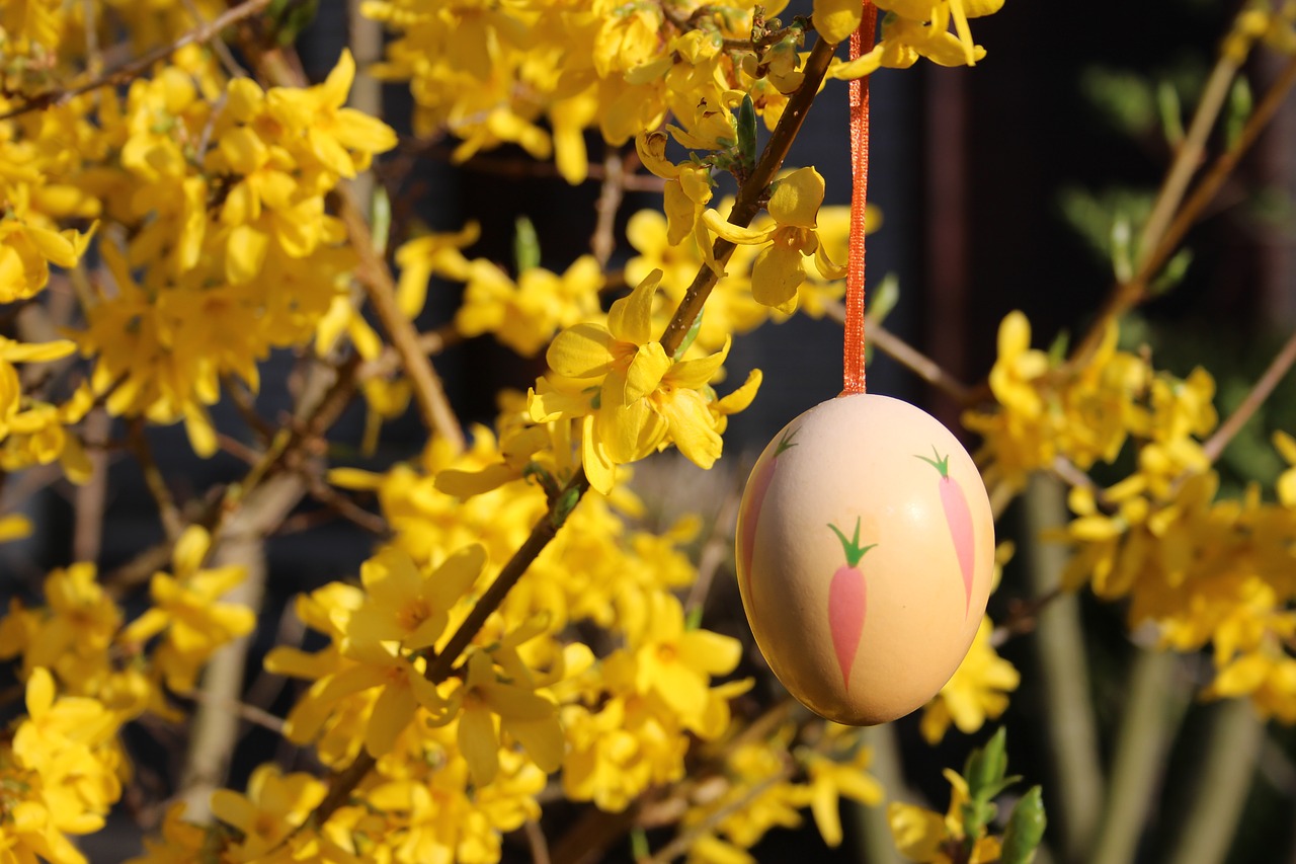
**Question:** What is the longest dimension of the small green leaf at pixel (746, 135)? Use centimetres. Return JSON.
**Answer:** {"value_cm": 1.3}

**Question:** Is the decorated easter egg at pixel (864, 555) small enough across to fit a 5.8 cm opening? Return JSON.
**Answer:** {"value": true}

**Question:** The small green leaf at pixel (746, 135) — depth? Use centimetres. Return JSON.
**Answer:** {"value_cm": 30.4}

